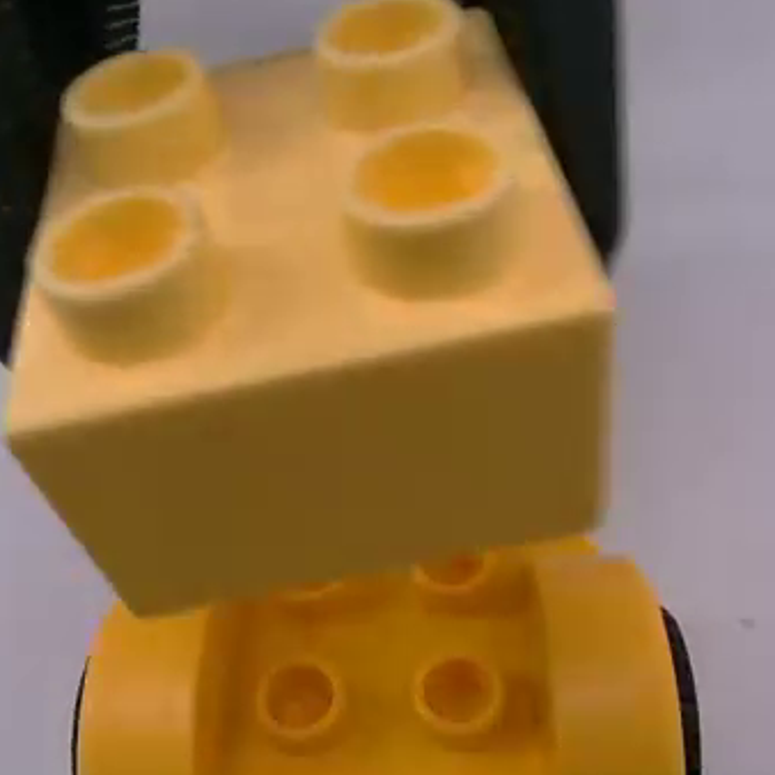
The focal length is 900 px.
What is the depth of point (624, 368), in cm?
14.7
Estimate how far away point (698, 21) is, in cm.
21.8
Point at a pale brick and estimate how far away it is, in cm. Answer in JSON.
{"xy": [335, 450], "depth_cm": 4.9}
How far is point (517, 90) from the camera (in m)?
0.06
